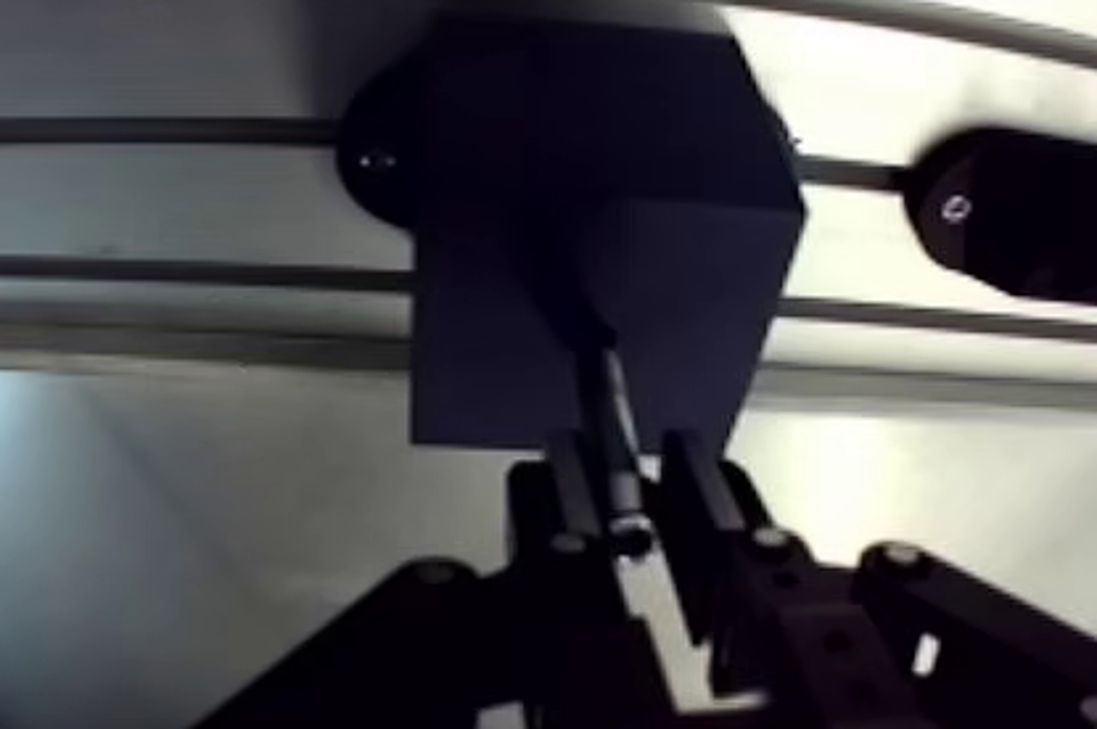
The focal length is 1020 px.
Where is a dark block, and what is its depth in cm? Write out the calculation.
Position in the image: (606, 212)
Edges: (415, 232), (796, 237)
Size in pixels = sqrt((796 - 415)^2 + (237 - 232)^2) = 381 px
Real size: about 7.3 cm
Depth = focal length * real size / size in pixels = 1020 * 7.3 / 381 = 19.5 cm
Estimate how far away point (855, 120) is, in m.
0.242
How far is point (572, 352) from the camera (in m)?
0.207
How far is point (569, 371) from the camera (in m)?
0.212
